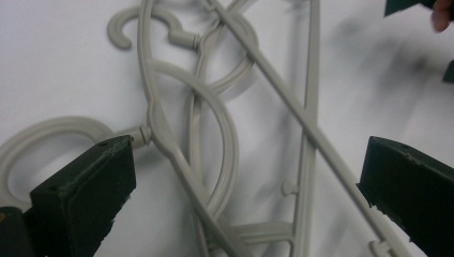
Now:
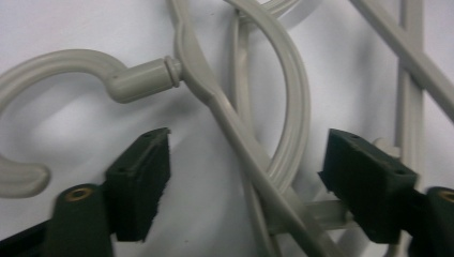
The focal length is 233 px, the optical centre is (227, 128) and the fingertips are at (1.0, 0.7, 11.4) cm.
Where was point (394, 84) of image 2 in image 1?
[299, 144]
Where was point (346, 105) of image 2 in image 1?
[272, 154]
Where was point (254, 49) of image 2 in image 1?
[205, 114]
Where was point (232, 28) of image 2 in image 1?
[190, 100]
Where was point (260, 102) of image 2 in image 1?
[208, 154]
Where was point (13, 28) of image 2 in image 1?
[18, 94]
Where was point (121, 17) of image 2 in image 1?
[106, 87]
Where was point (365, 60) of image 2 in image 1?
[286, 124]
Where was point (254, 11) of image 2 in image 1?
[203, 90]
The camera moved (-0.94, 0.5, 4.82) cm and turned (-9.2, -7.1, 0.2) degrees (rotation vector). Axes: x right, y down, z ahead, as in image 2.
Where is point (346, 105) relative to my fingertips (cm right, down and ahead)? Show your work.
In image 1: (272, 154)
Lens distortion: small
With the camera's turn undone = (272, 154) rotated by (9.2, 7.1, -0.2) degrees = (303, 116)
Parallax in x = 303 − 346 = -43 px
Pixels from centre = 303 − 227 = 76 px
Depth = (focal length × move right − pixels from centre × move ahead) ÷ parallax = (233 × (-0.94) − 76 × 4.82) ÷ (-43) = (-219.02 − 366.32) ÷ (-43) = -585.34 ÷ (-43) = 13.6 cm
Right of the camera = (x − centre x) × depth ÷ focal length = (346 − 227) × 13.6 ÷ 233 = 6.9 cm
Down from the camera = (y − centre y) × depth ÷ focal length = (105 − 128) × 13.6 ÷ 233 = -1.3 cm
Offset = (right, down, depth) − fingertips = (6.9, -1.3, 13.6) − (1.0, 0.7, 11.4) = (5.9, -2.0, 2.2) cm
Between the fingers? no
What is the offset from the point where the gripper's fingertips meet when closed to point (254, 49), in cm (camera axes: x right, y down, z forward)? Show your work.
In image 1: (205, 114)
Lens distortion: small
With the camera's turn undone = (205, 114) rotated by (9.2, 7.1, -0.2) degrees = (234, 76)
Parallax in y = 76 − 49 = 27 px
Pixels from centre = 76 − 128 = -52 px
Depth = (focal length × move down − pixels from centre × move ahead) ÷ parallax = (233 × 0.5 − (-52) × 4.82) ÷ 27 = (116.5 − (-250.64)) ÷ 27 = 367.14 ÷ 27 = 13.6 cm
Right of the camera = (x − centre x) × depth ÷ focal length = (254 − 227) × 13.6 ÷ 233 = 1.6 cm
Down from the camera = (y − centre y) × depth ÷ focal length = (49 − 128) × 13.6 ÷ 233 = -4.6 cm
Offset = (right, down, depth) − fingertips = (1.6, -4.6, 13.6) − (1.0, 0.7, 11.4) = (0.6, -5.3, 2.2) cm
Between the fingers? no
